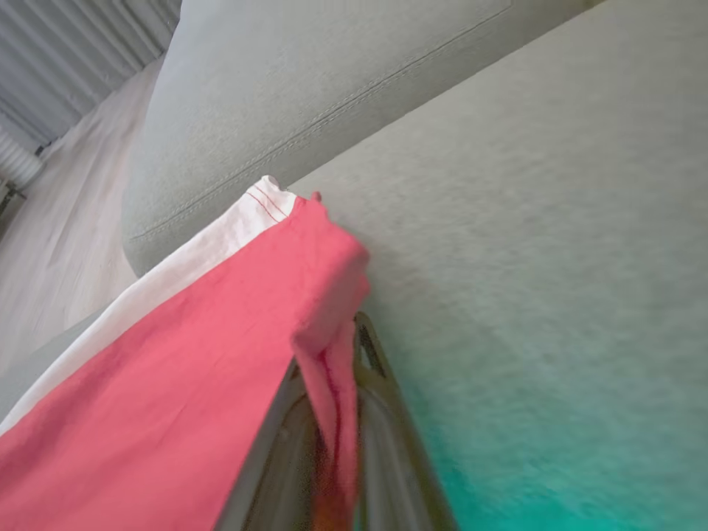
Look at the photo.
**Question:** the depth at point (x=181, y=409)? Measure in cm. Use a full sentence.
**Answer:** Relative to the camera, point (x=181, y=409) sits at a depth of 12.6 cm.

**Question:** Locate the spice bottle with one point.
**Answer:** This image doesn't seem to have a spice bottle in it.

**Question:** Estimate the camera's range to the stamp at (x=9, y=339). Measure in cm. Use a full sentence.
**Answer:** I'd need a view that shows the stamp, and this one doesn't.

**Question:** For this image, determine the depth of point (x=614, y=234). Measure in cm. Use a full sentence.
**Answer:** From where the picture was taken, point (x=614, y=234) is about 11.6 cm away.

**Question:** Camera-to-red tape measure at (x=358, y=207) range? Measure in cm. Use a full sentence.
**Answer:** I don't see any red tape measure in this image.

